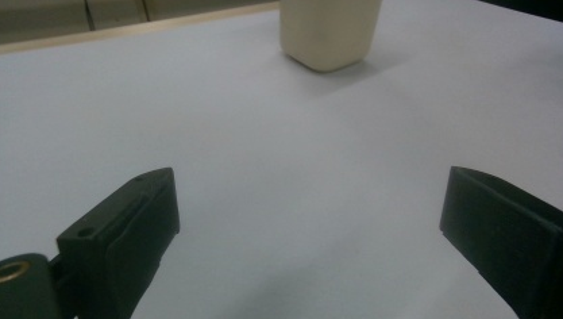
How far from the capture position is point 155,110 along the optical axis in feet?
0.807

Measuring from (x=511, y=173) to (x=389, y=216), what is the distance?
10.4 cm

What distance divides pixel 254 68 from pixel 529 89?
0.914 feet

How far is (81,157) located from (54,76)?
13.6 centimetres

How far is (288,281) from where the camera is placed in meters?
0.145

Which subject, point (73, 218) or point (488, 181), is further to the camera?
point (73, 218)

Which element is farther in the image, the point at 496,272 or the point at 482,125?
the point at 482,125

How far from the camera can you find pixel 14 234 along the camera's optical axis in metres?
0.159

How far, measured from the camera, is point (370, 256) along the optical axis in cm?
15.7

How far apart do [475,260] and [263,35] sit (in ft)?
1.146

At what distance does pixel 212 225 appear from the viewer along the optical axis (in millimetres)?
167

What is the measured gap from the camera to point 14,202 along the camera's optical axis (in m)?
0.174

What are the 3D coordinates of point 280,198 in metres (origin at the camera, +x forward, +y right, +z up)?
(0.183, -0.001, -0.024)

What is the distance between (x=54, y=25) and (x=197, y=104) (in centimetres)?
127.3

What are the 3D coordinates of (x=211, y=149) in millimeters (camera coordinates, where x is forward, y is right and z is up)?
(213, -51, 7)

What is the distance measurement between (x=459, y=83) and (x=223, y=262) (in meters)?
0.288

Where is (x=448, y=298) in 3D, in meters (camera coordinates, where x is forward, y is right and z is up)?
(0.142, 0.082, -0.068)

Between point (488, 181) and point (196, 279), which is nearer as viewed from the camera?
point (488, 181)

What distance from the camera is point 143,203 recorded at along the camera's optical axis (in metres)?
0.073

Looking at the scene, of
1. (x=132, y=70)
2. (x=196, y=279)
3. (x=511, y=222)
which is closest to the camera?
(x=511, y=222)

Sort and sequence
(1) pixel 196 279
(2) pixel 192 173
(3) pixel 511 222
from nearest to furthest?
(3) pixel 511 222 < (1) pixel 196 279 < (2) pixel 192 173

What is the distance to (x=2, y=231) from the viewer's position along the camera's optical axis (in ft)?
0.525

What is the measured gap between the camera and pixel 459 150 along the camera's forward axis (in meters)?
0.221
